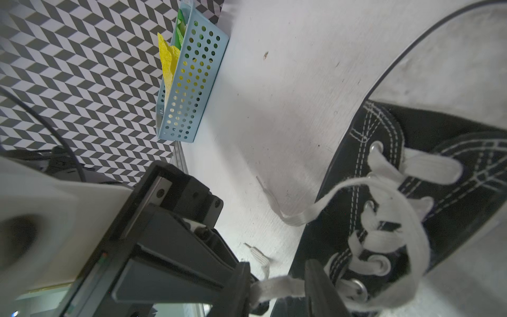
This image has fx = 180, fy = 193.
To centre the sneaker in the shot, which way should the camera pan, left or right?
Right.
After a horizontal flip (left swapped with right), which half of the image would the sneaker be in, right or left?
Left.
